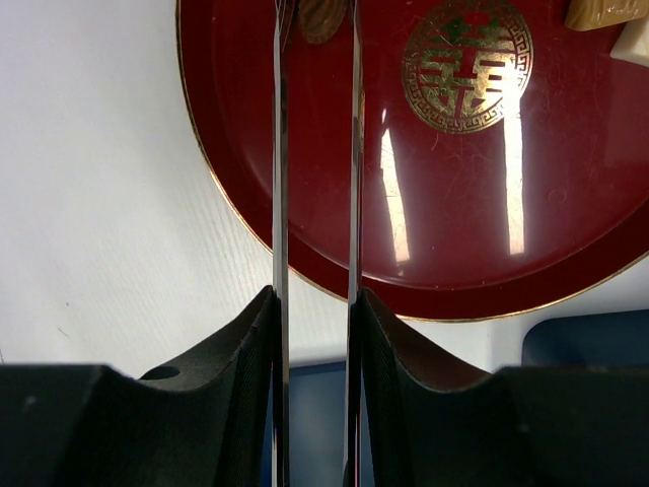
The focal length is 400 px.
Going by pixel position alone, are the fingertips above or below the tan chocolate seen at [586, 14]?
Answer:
below
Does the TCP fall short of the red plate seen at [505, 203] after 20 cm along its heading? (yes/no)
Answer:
no
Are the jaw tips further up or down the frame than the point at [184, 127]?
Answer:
down
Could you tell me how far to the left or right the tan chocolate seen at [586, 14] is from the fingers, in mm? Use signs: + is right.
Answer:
129
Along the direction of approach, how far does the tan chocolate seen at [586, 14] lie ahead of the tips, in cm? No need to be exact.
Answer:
12
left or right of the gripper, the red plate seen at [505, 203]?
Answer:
right
